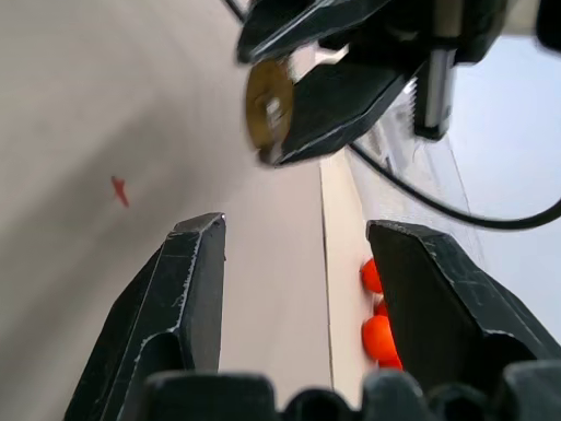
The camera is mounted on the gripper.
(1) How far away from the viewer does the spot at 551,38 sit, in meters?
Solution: 0.12 meters
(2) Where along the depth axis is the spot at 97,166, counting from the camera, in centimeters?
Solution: 19 centimeters
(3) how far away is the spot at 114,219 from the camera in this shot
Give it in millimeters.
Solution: 186 millimeters
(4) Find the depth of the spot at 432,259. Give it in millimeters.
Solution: 75 millimeters
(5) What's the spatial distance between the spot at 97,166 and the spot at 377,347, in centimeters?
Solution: 28 centimeters
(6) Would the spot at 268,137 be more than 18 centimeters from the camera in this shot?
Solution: no
